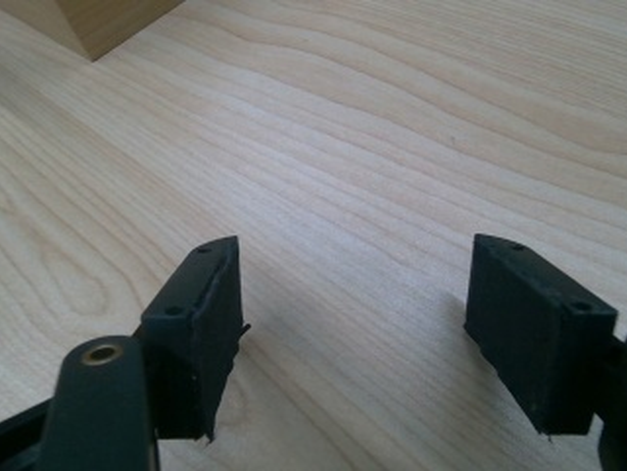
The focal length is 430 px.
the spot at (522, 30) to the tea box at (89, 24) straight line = 16.9 centimeters.
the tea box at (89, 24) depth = 16.6 centimeters.
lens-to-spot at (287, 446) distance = 9.6 centimeters.
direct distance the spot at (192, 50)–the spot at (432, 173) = 11.1 centimeters.
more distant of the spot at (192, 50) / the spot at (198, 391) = The spot at (192, 50).
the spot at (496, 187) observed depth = 12.8 centimeters.
